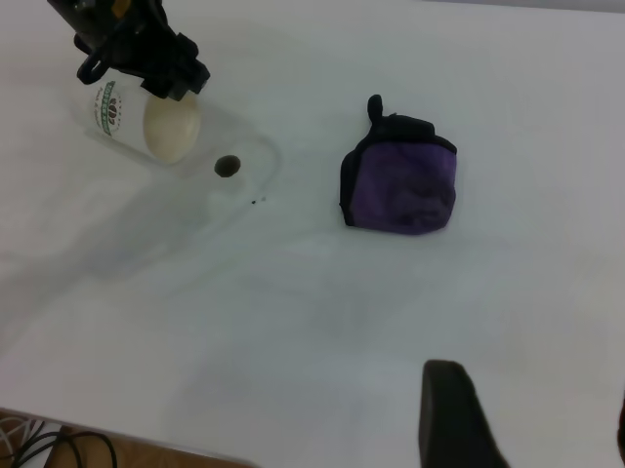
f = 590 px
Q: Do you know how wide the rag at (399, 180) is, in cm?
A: 11.1
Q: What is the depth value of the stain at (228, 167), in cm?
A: 63.2
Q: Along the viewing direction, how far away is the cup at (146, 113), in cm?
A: 59.9
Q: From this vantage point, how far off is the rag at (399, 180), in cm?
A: 57.1
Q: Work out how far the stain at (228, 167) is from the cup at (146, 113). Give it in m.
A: 0.097
